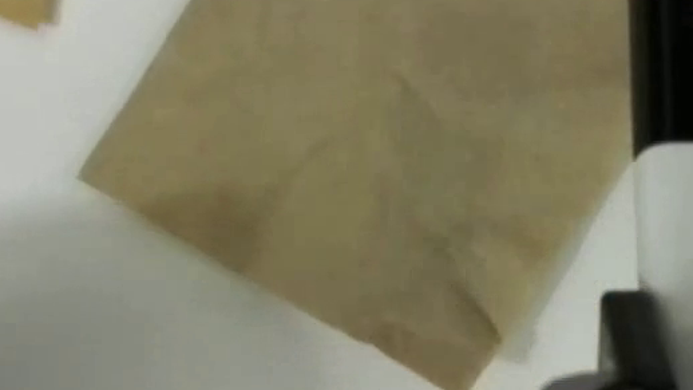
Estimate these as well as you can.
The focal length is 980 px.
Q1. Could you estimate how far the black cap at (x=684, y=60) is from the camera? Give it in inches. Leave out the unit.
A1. 6.4

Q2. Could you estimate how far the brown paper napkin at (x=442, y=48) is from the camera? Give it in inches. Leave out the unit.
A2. 9.2

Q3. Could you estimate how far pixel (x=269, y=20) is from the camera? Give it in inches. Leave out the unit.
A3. 9.3

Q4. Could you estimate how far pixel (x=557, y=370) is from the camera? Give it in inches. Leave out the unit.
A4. 9.3

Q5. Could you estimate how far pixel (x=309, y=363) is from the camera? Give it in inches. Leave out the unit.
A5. 9.6

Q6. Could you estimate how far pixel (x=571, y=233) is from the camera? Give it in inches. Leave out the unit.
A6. 9.0

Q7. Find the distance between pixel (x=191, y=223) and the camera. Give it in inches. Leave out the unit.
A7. 9.5

